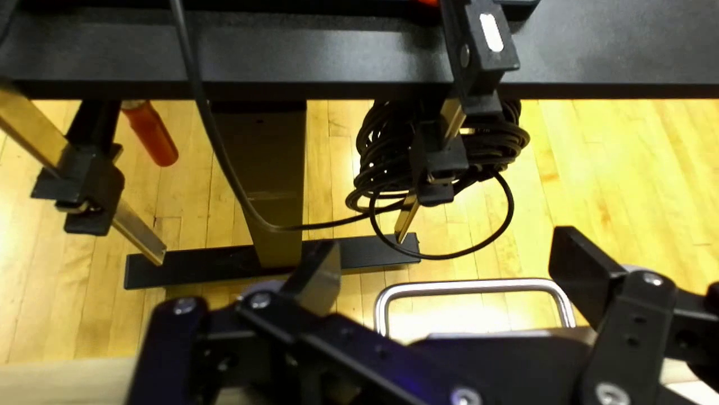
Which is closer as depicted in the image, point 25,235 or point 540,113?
point 25,235

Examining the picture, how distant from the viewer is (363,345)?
0.274ft

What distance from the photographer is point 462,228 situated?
103.9 centimetres

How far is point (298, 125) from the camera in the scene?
0.368 metres

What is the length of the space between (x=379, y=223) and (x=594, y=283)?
0.884 m

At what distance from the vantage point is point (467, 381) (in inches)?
2.83

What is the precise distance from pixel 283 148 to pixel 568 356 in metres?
0.346

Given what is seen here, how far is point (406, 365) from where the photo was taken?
0.252ft

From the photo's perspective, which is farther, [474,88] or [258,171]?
[258,171]

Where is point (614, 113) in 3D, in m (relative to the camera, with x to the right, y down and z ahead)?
(0.779, -0.262, 1.273)

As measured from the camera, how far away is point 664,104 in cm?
132.4

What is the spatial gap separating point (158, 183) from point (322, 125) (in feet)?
1.412

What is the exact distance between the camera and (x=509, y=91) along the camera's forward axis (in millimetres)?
218

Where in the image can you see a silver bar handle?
(463,286)

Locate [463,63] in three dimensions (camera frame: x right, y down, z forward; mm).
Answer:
(42, -56, 172)

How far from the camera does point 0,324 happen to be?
0.816 m

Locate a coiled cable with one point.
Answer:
(387, 152)

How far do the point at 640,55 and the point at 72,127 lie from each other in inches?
12.51
